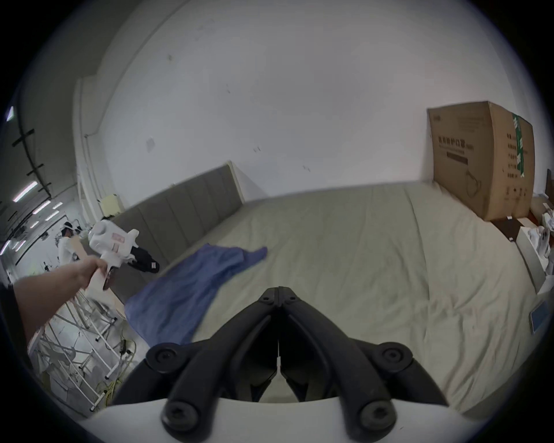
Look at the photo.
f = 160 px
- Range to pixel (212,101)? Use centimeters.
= 105.1
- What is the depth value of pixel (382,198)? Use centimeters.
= 73.2
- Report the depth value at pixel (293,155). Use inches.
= 42.4
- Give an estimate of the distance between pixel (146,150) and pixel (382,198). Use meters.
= 2.553
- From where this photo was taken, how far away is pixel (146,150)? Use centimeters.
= 158.2
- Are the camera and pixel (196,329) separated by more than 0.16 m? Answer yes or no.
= Yes.
